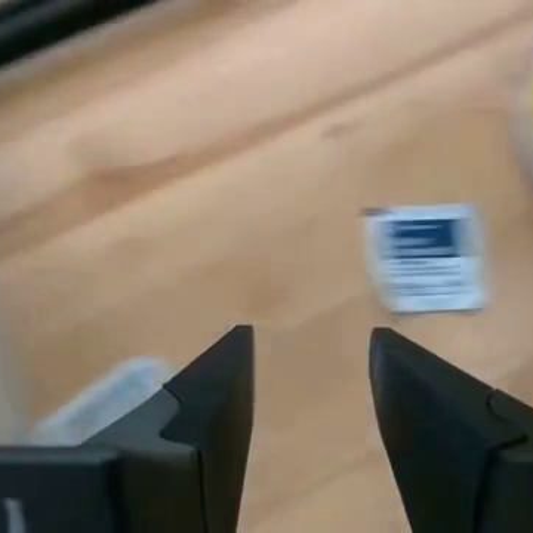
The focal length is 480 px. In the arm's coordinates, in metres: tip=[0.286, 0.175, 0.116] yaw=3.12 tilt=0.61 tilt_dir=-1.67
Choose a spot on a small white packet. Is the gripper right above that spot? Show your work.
Small white packet: at (424, 237)
Where the gripper would land: (286, 376)
Error right in the picture: about 0.066 m
Error up in the picture: about 0.063 m
Picture right, in the arm's axes = (cos(yaw), sin(yaw)) = (cos(3.12), sin(3.12)) = (-1.000, 0.022)
Picture up, in the arm's axes = (-sin(yaw), cos(yaw)) = (-0.022, -1.000)
Move = error right * picture right + error up * picture up = 0.066 * (-1.000, 0.022) + 0.063 * (-0.022, -1.000) = (-0.067, -0.062) m
Target = tip + move = (0.286, 0.175) + (-0.067, -0.062) = (0.219, 0.113) m
Length of the move = sqrt((-0.067)^2 + (-0.062)^2) = 0.091 m
Lined up (within 0.02 m)? 0.091 >= 0.02, so no
